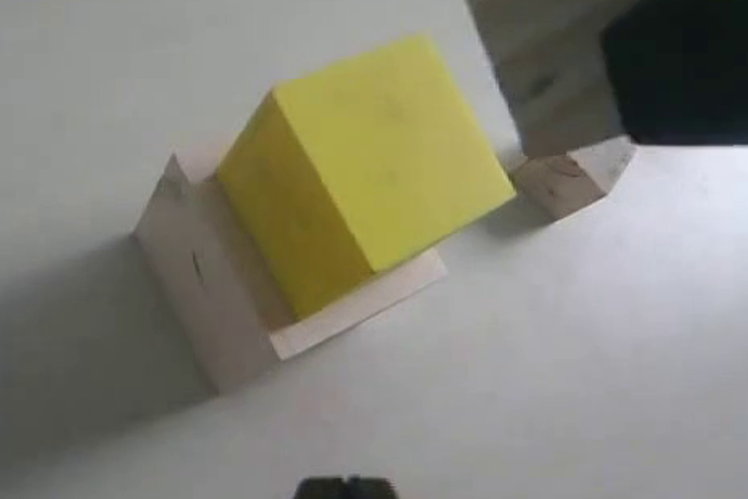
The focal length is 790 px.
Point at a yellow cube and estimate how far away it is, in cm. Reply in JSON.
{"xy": [364, 160], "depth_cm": 22.9}
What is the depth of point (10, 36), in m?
0.338
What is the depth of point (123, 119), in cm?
35.0
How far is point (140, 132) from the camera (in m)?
0.352
